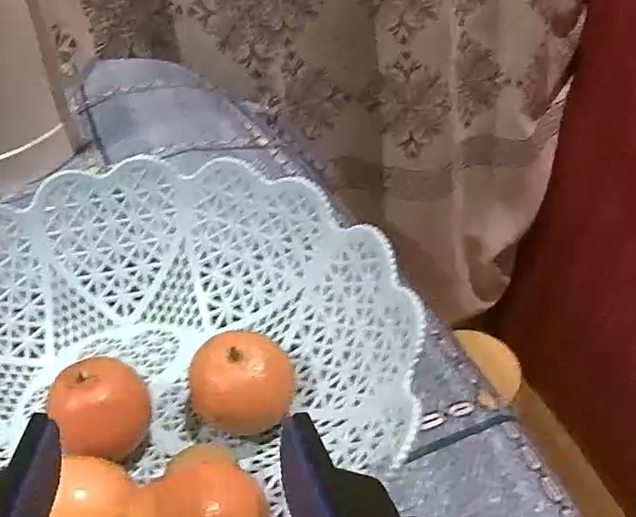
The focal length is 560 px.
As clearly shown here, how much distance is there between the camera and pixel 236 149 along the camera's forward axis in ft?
1.283

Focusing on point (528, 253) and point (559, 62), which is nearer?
point (559, 62)

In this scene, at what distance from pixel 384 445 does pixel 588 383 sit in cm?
95.7

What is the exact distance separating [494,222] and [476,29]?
334 millimetres

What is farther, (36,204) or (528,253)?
(528,253)

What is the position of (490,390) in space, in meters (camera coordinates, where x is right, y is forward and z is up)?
(0.078, 0.234, -0.055)

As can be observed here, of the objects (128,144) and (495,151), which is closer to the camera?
(128,144)

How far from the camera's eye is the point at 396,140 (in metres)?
0.752

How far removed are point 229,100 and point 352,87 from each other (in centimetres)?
29.4

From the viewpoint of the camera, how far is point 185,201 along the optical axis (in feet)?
0.848

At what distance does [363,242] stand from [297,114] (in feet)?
1.825

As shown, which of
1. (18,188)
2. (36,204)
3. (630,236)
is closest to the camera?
(36,204)

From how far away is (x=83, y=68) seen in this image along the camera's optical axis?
0.360 m

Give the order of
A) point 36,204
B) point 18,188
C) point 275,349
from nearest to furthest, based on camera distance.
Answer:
1. point 275,349
2. point 36,204
3. point 18,188

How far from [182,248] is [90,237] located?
0.045 meters

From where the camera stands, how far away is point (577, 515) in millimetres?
184

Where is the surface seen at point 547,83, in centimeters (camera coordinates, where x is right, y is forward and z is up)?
(39.2, 84.4, 28.2)

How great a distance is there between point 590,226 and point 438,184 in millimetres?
333

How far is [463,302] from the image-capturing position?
101.8 centimetres

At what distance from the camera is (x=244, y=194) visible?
25.1 cm

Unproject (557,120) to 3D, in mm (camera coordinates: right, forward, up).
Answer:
(441, 922, 241)

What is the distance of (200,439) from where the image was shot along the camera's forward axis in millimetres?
203

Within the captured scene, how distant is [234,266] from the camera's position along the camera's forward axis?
253 mm
